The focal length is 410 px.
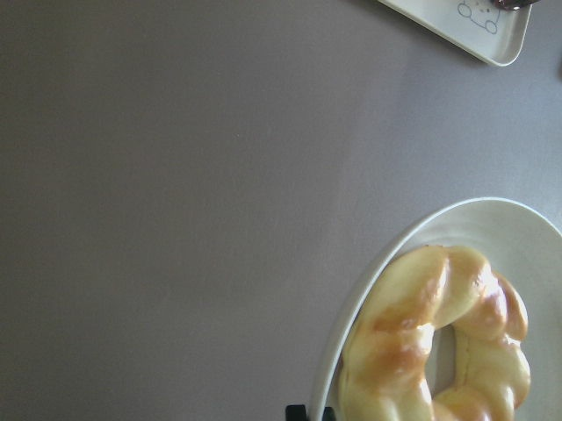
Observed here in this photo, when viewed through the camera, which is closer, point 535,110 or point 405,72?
point 405,72

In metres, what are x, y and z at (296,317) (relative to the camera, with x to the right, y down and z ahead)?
(0.013, 0.095, 0.369)

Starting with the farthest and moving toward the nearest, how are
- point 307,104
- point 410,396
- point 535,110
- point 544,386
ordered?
1. point 535,110
2. point 307,104
3. point 544,386
4. point 410,396

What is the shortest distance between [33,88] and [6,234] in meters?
0.098

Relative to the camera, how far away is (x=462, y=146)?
43.2cm

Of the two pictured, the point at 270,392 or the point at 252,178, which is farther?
the point at 270,392

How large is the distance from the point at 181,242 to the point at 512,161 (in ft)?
1.254

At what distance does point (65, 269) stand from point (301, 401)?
9.35 inches

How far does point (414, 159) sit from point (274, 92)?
6.37 inches

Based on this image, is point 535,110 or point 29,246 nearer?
point 29,246

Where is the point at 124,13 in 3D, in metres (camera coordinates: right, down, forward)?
(-0.109, -0.139, 0.284)

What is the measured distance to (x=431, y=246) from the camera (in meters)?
0.185

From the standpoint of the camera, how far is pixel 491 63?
0.430 m

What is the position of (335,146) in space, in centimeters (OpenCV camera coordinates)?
(4.9, -6.0, 36.7)

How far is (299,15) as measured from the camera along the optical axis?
0.339m

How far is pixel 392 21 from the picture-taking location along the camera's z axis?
1.239ft

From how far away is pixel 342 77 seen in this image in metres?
0.362

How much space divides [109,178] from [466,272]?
0.781 feet

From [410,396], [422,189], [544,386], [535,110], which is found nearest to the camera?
[410,396]

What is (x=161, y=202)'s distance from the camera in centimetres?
30.8

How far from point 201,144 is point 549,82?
0.423m

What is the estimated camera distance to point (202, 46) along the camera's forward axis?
309mm

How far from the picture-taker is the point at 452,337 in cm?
20.1
